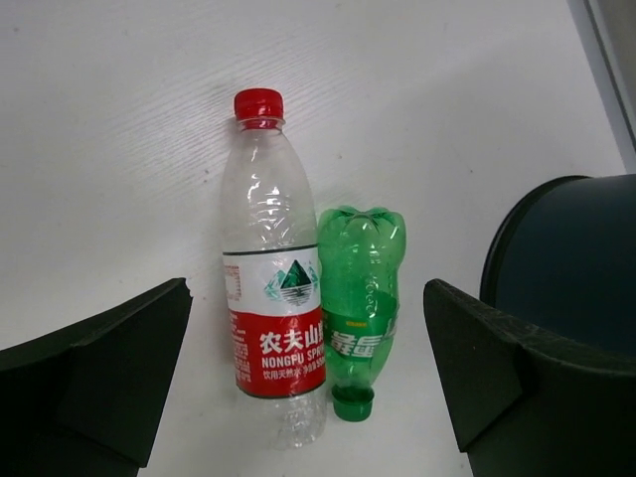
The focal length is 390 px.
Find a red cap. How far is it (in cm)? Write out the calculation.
Pixel: (259, 101)
Opposite edges: (234, 105), (282, 103)
Span in the image = √((282 - 234)² + (105 - 103)²) = 48 px
Real span ≈ 3.0 cm
Depth = focal length × real span / span in the image = 390 × 3.0 / 48 = 24.4 cm
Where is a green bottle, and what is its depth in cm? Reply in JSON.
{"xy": [361, 243], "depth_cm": 25.2}
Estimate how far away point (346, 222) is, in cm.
25.3
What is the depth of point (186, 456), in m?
0.28
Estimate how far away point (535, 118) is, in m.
0.36
